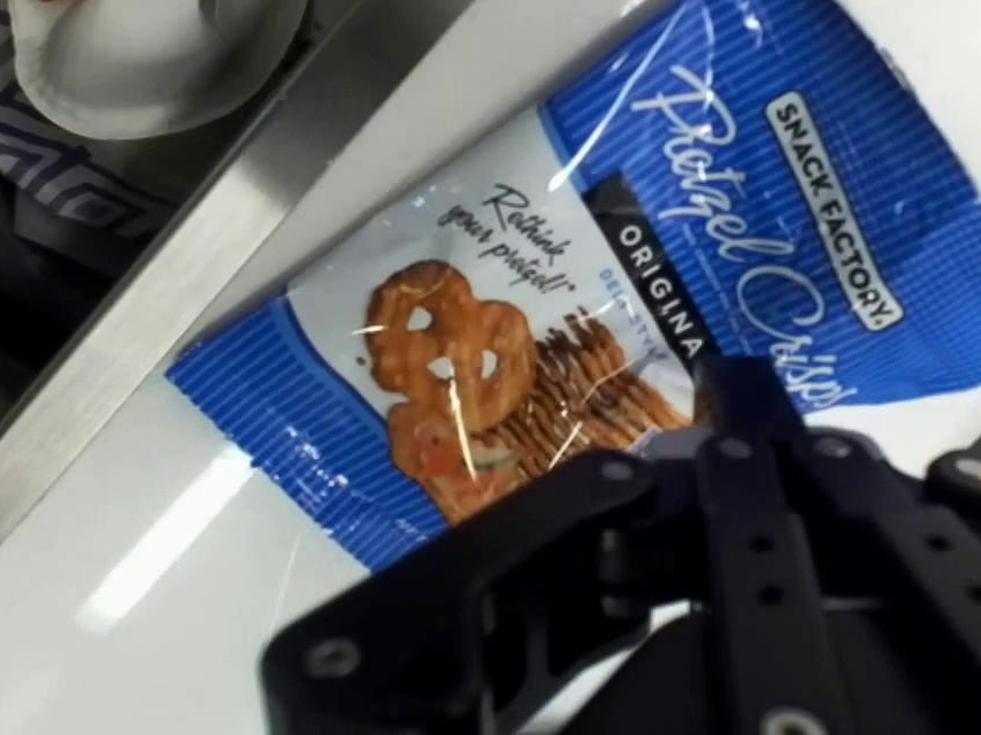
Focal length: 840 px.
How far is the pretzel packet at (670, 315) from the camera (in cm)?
20.4
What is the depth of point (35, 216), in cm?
36.9
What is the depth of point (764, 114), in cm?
18.8
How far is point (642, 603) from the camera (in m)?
0.125
